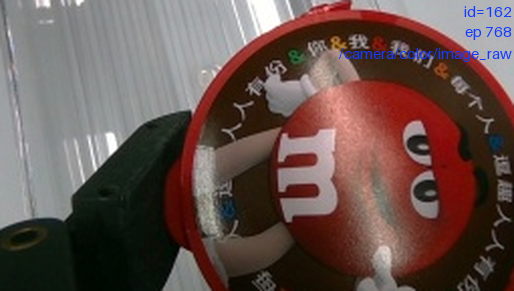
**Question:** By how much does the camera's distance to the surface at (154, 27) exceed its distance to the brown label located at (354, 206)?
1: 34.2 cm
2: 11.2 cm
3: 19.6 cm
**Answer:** 3

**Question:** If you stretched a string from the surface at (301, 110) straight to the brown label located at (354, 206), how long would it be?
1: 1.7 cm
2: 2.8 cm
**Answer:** 1

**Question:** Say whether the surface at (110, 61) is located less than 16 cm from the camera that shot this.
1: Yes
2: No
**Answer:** 2

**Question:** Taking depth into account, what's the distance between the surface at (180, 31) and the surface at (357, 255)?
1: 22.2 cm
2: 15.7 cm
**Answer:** 1

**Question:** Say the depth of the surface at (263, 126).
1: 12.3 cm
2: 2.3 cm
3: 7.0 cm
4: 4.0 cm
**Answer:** 3

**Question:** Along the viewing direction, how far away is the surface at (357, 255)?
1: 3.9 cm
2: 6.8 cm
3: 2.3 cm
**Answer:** 2

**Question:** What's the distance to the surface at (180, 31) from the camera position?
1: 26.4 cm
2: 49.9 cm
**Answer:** 1

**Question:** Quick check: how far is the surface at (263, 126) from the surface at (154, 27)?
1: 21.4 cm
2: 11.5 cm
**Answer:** 1

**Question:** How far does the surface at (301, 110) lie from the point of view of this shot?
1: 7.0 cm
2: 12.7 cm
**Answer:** 1

